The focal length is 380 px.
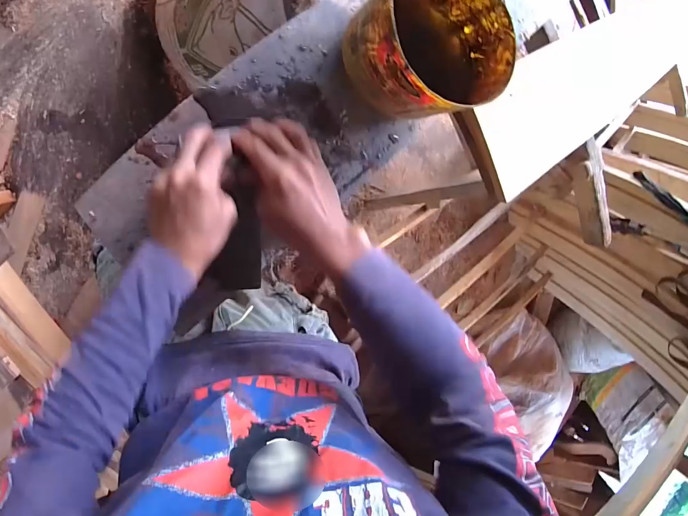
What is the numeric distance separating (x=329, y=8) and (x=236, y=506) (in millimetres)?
550

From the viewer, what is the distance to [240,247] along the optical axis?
0.425m

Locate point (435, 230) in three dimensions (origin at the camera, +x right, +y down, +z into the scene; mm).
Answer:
(385, -110, 1569)

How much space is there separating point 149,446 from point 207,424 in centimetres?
10.1

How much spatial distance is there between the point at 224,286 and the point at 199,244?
11.7 cm

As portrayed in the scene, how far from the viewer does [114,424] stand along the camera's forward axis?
0.281 m

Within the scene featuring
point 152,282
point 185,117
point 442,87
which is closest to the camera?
point 152,282

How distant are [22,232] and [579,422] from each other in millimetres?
3188

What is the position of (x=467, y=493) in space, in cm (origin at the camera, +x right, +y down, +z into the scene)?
(10.9, 18.3, 25.2)

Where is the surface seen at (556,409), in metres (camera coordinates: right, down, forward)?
(1.108, 0.732, 1.603)

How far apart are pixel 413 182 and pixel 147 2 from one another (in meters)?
1.180

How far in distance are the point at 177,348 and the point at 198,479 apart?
0.837ft

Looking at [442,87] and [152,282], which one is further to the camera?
[442,87]

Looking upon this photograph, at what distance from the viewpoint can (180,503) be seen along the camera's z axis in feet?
0.717

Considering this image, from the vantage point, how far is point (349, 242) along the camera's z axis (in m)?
0.374

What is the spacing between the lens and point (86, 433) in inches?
9.81

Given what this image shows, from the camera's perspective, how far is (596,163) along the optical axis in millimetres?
790

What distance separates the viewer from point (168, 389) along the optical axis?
16.20 inches

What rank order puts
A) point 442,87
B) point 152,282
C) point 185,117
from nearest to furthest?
1. point 152,282
2. point 185,117
3. point 442,87

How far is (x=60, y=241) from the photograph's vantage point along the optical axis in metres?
1.053

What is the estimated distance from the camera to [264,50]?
409mm
